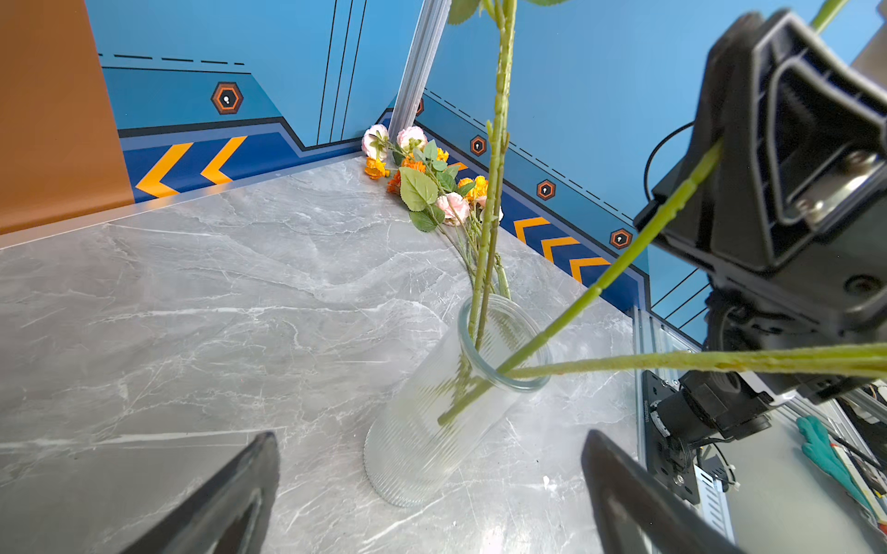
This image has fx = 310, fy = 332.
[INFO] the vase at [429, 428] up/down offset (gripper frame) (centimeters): 10.7 down
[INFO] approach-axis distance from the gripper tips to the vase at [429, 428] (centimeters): 9.1
